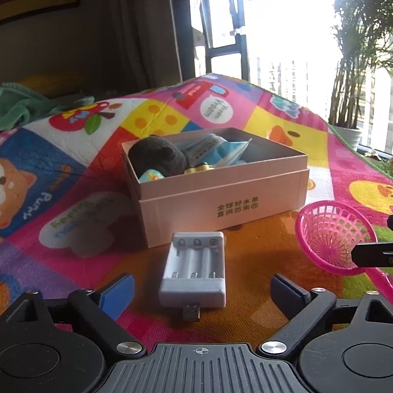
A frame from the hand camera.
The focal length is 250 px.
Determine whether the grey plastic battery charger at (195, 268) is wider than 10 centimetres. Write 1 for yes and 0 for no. 0
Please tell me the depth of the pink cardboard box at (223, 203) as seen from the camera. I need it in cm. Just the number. 24.7
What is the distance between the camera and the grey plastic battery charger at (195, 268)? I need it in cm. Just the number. 20.3
